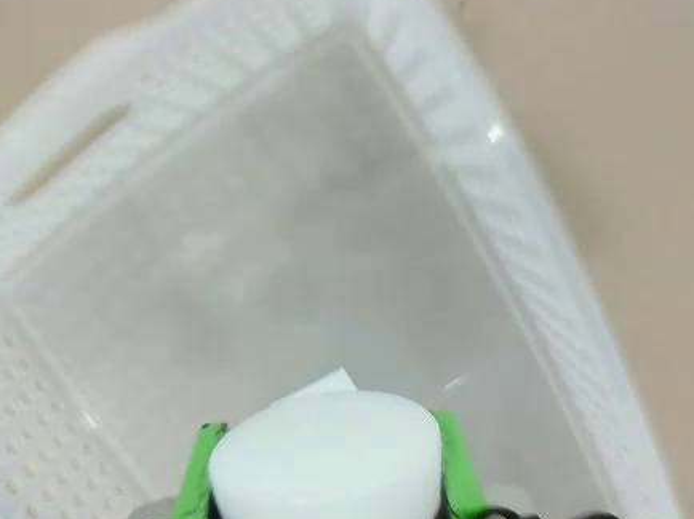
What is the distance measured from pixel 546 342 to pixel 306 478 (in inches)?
5.58

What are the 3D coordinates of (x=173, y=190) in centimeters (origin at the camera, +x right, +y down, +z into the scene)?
(-6.7, -2.8, 21.8)

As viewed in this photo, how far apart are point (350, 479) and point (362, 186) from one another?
0.419 feet

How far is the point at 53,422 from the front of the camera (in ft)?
0.726

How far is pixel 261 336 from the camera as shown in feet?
0.752

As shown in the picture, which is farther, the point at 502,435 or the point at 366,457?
the point at 502,435

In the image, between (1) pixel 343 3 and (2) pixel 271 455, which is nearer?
(2) pixel 271 455

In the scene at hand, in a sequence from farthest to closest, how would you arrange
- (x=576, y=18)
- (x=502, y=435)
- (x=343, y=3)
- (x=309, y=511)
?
1. (x=502, y=435)
2. (x=576, y=18)
3. (x=343, y=3)
4. (x=309, y=511)

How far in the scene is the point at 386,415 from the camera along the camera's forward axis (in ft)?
0.434

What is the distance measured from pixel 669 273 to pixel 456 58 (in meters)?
0.146

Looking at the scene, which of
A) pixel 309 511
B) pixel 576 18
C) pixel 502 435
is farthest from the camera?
pixel 502 435

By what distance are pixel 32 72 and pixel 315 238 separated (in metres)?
0.138

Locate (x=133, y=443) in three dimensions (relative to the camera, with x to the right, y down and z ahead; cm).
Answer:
(-9.7, 8.2, 24.2)

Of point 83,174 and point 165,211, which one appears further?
point 165,211

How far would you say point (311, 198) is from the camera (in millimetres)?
217

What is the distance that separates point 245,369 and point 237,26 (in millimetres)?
138

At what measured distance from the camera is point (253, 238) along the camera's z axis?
0.221 meters

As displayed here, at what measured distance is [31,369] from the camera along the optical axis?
226mm

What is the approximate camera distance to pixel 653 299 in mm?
219

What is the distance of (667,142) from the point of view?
20.7cm

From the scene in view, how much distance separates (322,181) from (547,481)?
16.4cm

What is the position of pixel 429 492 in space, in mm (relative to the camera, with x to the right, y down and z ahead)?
(18, 48, 113)

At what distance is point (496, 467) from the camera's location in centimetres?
23.7
